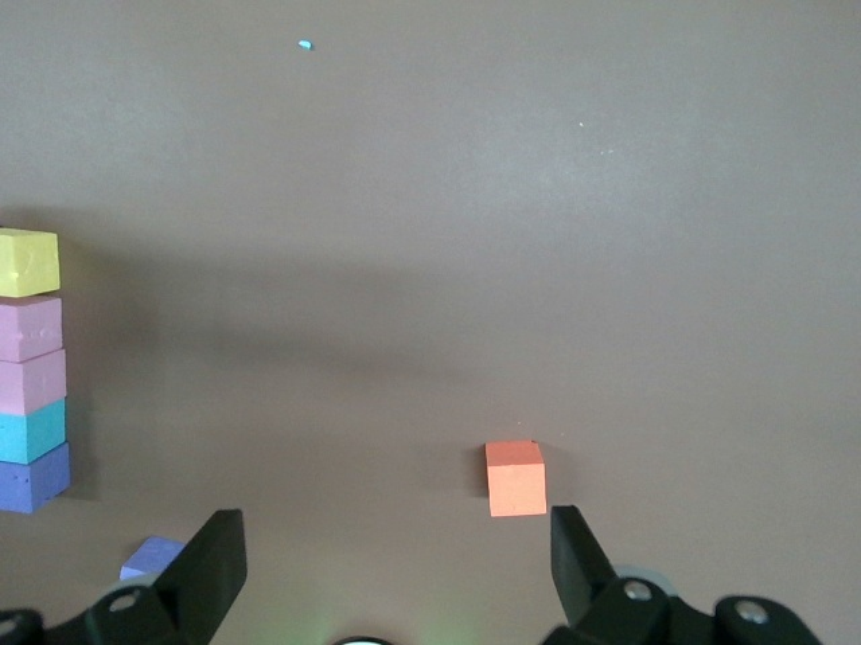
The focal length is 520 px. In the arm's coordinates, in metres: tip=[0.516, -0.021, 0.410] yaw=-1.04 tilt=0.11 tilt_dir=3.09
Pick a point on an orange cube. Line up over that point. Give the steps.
Orange cube: pixel (515, 462)
Where the gripper would land: (443, 300)
Offset right in the picture: about 0.077 m
Offset up in the picture: about -0.168 m
Picture right, in the arm's axes = (cos(yaw), sin(yaw)) = (cos(-1.04), sin(-1.04)) = (0.506, -0.862)
Picture up, in the arm's axes = (-sin(yaw), cos(yaw)) = (0.862, 0.506)
Move = offset right * picture right + offset up * picture up = 0.077 * (0.506, -0.862) + (-0.168) * (0.862, 0.506) = (-0.106, -0.151) m
Goal = tip + move = (0.516, -0.021) + (-0.106, -0.151) = (0.410, -0.172) m
Distance to move = sqrt((-0.106)^2 + (-0.151)^2) = 0.184 m
Already lined up (within 0.02 m)? 0.184 >= 0.02, so no
